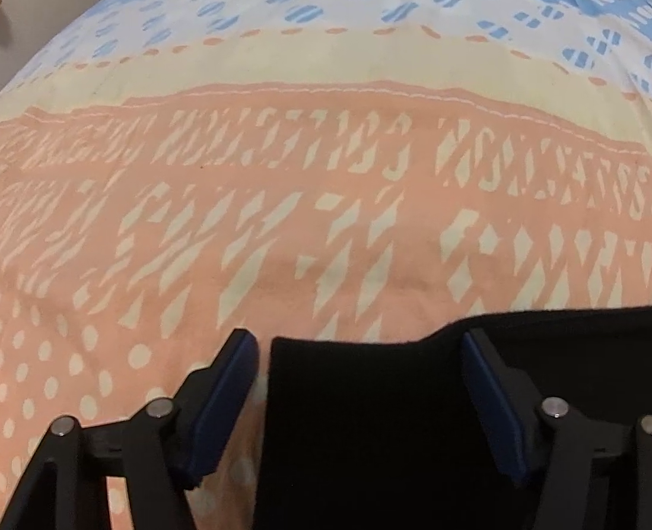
<question>How far are pixel (452,278) and pixel (519,117) from each other? (Unit: cm)</question>
<answer>Roughly 11 cm.</answer>
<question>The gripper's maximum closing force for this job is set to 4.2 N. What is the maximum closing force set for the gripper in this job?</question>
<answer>The maximum closing force is set to 4.2 N.</answer>
<question>Camera-to-bed cover seen at (366,132) range? (Unit: cm)</question>
<answer>Roughly 17 cm.</answer>
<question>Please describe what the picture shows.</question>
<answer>The picture shows dark gripper jaws with blue pads near a piece of black fabric, which lies on a peach, cream, white and blue patterned cloth.</answer>
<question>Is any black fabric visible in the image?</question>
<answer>Yes, it is visible.</answer>
